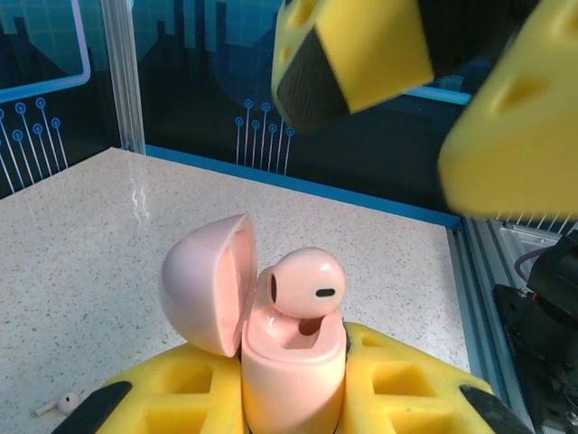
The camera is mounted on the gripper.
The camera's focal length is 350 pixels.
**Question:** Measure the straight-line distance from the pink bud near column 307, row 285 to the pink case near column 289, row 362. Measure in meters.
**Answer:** 0.015 m.

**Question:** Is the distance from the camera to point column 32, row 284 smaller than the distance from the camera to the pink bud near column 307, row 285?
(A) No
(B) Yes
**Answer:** A

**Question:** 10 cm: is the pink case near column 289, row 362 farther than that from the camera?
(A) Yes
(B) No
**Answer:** B

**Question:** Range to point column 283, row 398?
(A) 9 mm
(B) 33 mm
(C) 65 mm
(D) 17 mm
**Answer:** C

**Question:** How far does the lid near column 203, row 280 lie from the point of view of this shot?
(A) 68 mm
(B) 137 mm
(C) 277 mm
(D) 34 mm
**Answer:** A

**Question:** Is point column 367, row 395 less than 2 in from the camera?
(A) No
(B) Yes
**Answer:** A

